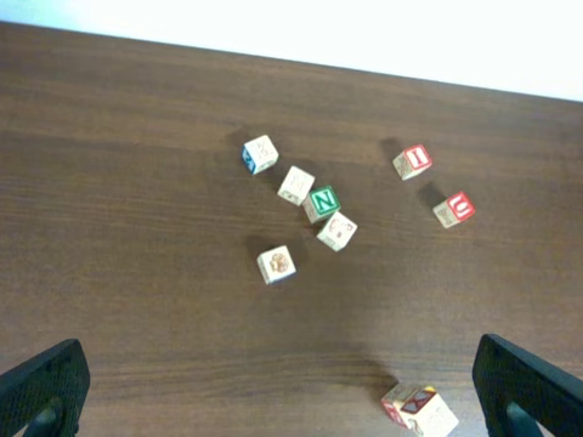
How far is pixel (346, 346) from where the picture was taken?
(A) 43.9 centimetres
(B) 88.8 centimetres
A
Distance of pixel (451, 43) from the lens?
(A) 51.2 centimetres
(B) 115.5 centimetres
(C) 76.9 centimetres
A
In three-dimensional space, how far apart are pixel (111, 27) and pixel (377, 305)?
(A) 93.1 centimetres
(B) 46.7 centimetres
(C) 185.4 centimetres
B
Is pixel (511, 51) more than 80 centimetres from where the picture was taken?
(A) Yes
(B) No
B
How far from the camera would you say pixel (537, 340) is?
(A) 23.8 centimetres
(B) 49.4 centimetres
B
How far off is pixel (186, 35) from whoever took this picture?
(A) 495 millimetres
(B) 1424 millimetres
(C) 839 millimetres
A
